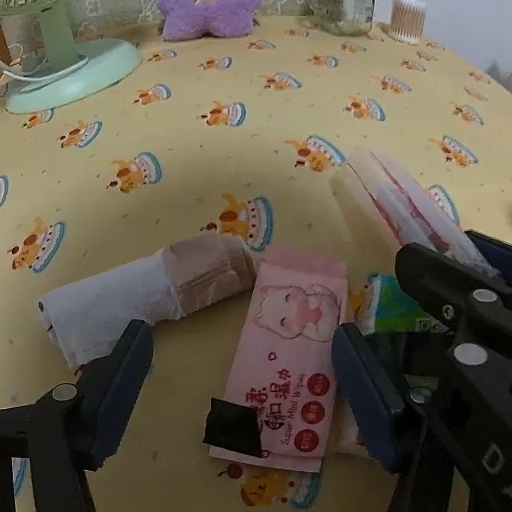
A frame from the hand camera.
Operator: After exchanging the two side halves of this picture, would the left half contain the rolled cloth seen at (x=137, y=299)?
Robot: No.
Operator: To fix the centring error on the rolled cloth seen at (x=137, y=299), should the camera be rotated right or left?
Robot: Left.
